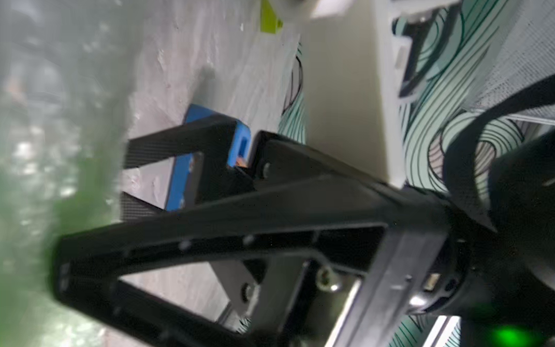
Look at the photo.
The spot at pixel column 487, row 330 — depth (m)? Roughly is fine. approx. 0.20m
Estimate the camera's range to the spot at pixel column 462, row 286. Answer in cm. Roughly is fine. approx. 16cm
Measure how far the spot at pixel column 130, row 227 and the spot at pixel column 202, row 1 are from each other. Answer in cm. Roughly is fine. approx. 23cm
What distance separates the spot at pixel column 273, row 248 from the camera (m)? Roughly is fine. approx. 0.09m
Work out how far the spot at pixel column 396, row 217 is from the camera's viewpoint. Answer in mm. approx. 99mm
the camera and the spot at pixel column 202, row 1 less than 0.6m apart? yes
